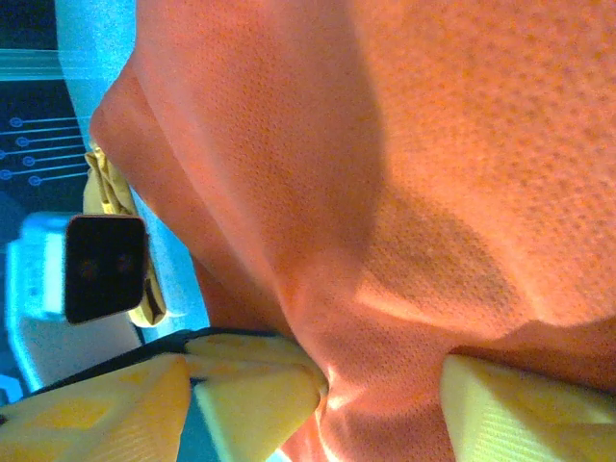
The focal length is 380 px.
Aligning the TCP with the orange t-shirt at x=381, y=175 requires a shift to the right.
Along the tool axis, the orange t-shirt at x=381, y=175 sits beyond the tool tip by 2 cm.
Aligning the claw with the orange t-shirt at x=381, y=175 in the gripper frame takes 2 cm to the right and 5 cm up.
